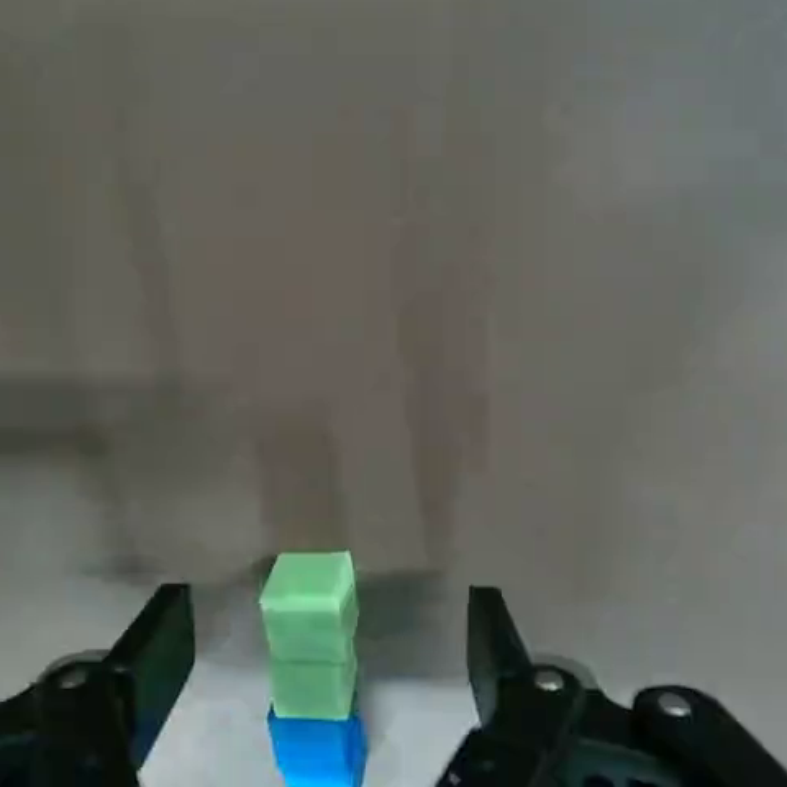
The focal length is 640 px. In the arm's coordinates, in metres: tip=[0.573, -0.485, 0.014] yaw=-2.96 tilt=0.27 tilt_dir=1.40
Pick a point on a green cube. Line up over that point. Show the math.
Green cube: at (307, 599)
Going straight down, the gripper lands at: (333, 608)
Error right in the picture ≈ -0.005 m
Error up in the picture ≈ 0.008 m
Picture right, in the arm's axes = (cos(yaw), sin(yaw)) = (cos(-2.96), sin(-2.96)) = (-0.984, -0.181)
Picture up, in the arm's axes = (-sin(yaw), cos(yaw)) = (0.181, -0.984)
Move = error right · picture right + error up · picture up = -0.005 · (-0.984, -0.181) + 0.008 · (0.181, -0.984) = (0.006, -0.007) m
Target = tip + move = (0.573, -0.485) + (0.006, -0.007) = (0.579, -0.492) m
Distance to move = √(0.006² + (-0.007)²) = 0.009 m
Lined up before moving (within 0.02 m)? 0.009 < 0.02, so yes
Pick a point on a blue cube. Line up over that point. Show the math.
Blue cube: at (322, 753)
Going straight down, the gripper lands at: (333, 608)
Error right in the picture ≈ -0.002 m
Error up in the picture ≈ -0.038 m
Picture right, in the arm's axes = (cos(yaw), sin(yaw)) = (cos(-2.96), sin(-2.96)) = (-0.984, -0.181)
Picture up, in the arm's axes = (-sin(yaw), cos(yaw)) = (0.181, -0.984)
Move = error right · picture right + error up · picture up = -0.002 · (-0.984, -0.181) + (-0.038) · (0.181, -0.984) = (-0.005, 0.038) m
Target = tip + move = (0.573, -0.485) + (-0.005, 0.038) = (0.568, -0.447) m
Distance to move = √((-0.005)² + 0.038²) = 0.038 m
Lined up before moving (within 0.02 m)? 0.038 ≥ 0.02, so no
